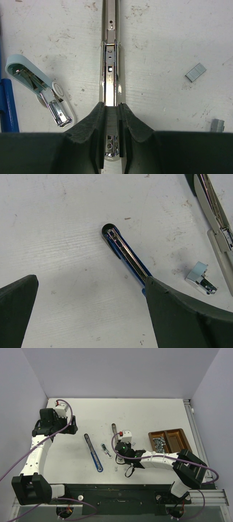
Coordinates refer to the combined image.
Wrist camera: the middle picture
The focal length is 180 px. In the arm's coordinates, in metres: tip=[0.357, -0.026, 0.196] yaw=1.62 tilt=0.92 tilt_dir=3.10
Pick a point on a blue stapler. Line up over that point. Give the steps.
Blue stapler: pixel (126, 254)
Going straight down, the gripper lands at: (83, 270)
Gap right in the picture ≈ 0.072 m
Gap up in the picture ≈ 0.028 m
Picture right, in the arm's axes = (cos(yaw), sin(yaw)) = (cos(1.62), sin(1.62)) = (-0.049, 0.999)
Picture up, in the arm's axes = (-sin(yaw), cos(yaw)) = (-0.999, -0.049)
Move = gap right × picture right + gap up × picture up = 0.072 × (-0.049, 0.999) + 0.028 × (-0.999, -0.049) = (-0.032, 0.071) m
Target = tip + move = (0.357, -0.026) + (-0.032, 0.071) = (0.325, 0.045) m
Length of the move = √((-0.032)² + 0.071²) = 0.078 m
Already lined up (within 0.02 m)? 0.078 ≥ 0.02, so no
